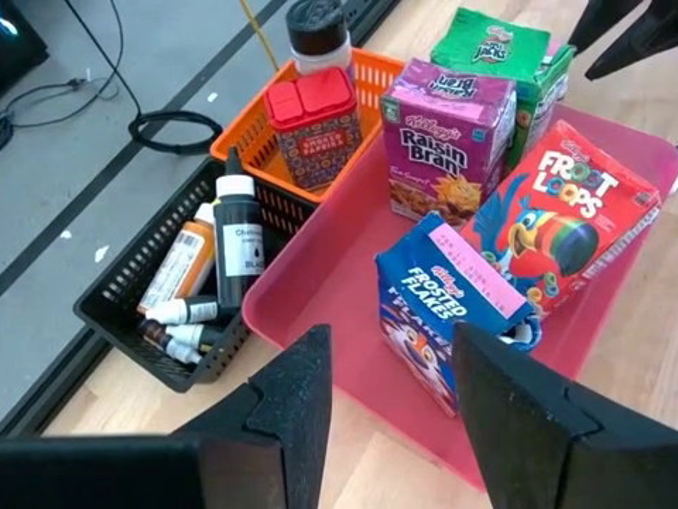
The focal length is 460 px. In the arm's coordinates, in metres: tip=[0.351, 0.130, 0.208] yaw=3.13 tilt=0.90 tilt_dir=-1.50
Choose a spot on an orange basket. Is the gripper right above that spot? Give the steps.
Orange basket: pixel (377, 71)
Where the gripper would land: (399, 463)
Gap right in the picture ≈ 0.000 m
Gap up in the picture ≈ 0.301 m
Picture right, in the arm's axes = (cos(yaw), sin(yaw)) = (cos(3.13), sin(3.13)) = (-1.000, 0.012)
Picture up, in the arm's axes = (-sin(yaw), cos(yaw)) = (-0.012, -1.000)
Move = gap right * picture right + gap up * picture up = 0.000 * (-1.000, 0.012) + 0.301 * (-0.012, -1.000) = (-0.004, -0.301) m
Goal = tip + move = (0.351, 0.130) + (-0.004, -0.301) = (0.347, -0.171) m
Distance to move = sqrt((-0.004)^2 + (-0.301)^2) = 0.301 m
Lined up (within 0.02 m)? 0.301 >= 0.02, so no
